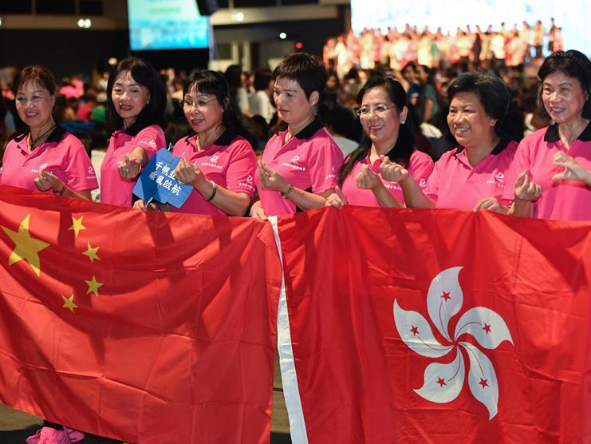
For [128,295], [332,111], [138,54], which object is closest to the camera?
[128,295]

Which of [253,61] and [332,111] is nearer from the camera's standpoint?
[332,111]

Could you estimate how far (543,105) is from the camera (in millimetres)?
3437

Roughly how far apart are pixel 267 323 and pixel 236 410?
0.35 m

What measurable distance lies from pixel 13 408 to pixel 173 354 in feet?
3.73

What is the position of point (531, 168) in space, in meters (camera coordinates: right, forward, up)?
(0.82, 3.26, 0.18)

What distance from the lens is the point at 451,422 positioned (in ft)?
10.5

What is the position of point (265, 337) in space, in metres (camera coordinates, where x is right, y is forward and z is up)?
(-0.11, 3.40, -0.42)

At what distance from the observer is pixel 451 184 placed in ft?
11.1

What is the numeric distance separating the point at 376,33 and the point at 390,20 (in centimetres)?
62

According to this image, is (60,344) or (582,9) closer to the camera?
(60,344)

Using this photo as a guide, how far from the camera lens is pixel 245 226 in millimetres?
3419

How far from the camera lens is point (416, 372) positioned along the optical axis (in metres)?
3.22

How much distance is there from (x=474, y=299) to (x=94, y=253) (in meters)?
1.50

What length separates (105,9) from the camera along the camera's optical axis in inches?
1055

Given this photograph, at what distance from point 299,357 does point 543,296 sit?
0.90 m

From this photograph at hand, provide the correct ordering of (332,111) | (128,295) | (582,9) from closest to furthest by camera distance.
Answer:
(128,295), (332,111), (582,9)

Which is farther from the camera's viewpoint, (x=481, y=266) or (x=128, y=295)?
(x=128, y=295)

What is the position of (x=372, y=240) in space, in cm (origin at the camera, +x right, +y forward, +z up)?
(27, 327, -6)

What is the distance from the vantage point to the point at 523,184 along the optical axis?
9.66 feet

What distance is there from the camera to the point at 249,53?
24.8 m

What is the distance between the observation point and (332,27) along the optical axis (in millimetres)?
23634

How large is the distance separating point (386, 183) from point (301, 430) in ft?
3.12
